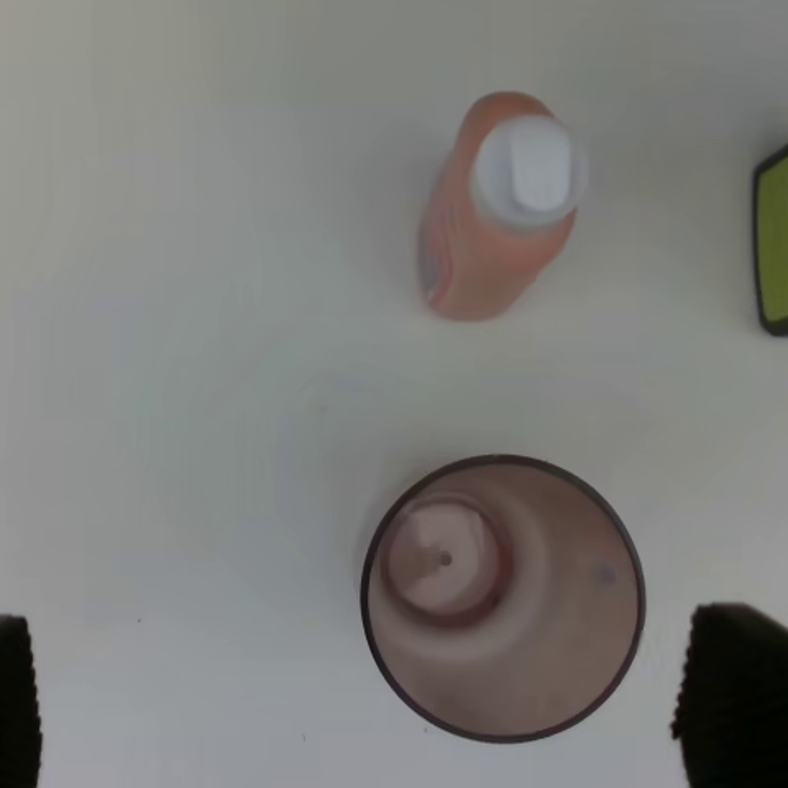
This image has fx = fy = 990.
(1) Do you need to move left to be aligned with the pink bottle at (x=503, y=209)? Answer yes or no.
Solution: No.
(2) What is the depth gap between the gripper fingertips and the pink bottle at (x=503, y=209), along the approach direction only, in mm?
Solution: About 134 millimeters.
